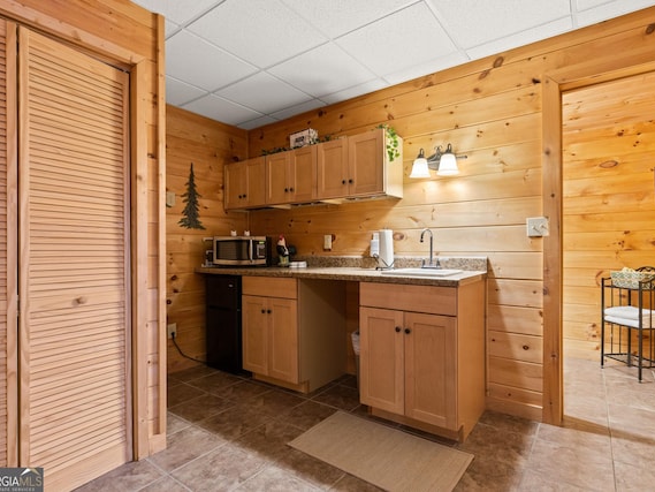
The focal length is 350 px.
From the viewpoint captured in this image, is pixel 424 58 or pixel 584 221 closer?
pixel 424 58

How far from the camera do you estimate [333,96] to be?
2.98 meters

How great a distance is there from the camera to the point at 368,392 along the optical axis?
2.16 metres

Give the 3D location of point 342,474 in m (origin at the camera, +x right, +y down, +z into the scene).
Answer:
(0.08, 1.11, 1.69)

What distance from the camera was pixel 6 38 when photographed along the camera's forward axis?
1.50 m

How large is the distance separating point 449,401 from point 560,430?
786 mm

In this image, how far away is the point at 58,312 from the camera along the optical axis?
5.35 ft

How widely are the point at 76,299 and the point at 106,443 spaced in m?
0.75

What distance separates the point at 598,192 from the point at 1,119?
448 cm

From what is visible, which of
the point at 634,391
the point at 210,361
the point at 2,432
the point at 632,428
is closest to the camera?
the point at 2,432

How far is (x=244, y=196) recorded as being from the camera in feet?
11.5

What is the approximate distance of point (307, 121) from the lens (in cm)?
335

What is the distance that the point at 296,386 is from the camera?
8.79 ft

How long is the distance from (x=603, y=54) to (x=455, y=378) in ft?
6.66

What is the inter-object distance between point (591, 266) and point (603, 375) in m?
1.08

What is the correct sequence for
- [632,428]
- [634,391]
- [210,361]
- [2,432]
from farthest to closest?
1. [210,361]
2. [634,391]
3. [632,428]
4. [2,432]

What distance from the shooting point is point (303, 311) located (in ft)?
8.60

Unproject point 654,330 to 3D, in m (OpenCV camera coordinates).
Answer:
(2.91, 0.75, 2.99)

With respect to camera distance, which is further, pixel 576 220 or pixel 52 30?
pixel 576 220

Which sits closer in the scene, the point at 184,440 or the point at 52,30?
the point at 52,30

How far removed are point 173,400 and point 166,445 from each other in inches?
26.3

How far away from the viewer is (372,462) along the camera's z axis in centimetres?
177

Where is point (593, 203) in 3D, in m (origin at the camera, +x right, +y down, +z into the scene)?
(2.68, -0.43, 3.41)
